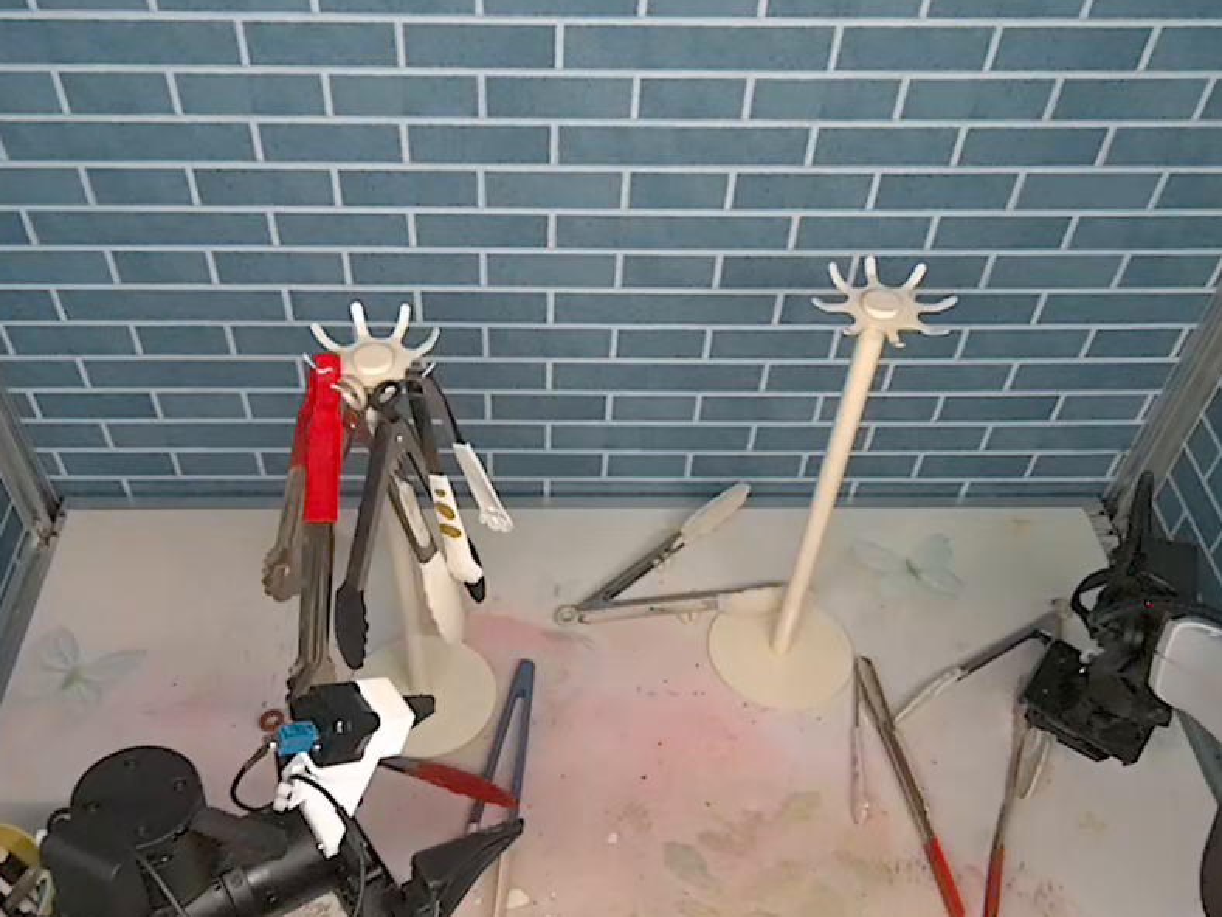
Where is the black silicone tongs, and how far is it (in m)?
(405, 421), 0.759 m
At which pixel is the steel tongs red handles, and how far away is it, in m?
(880, 703), 1.057 m
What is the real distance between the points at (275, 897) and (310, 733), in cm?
10.1
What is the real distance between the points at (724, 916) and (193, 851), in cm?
53.7
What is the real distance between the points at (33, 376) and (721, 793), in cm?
78.6
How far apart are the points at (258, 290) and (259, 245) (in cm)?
4.8
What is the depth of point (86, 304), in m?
1.08
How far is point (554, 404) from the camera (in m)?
1.17
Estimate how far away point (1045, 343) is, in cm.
111.9
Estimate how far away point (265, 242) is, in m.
1.03
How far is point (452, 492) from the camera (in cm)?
80.2
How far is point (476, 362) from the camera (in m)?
1.13
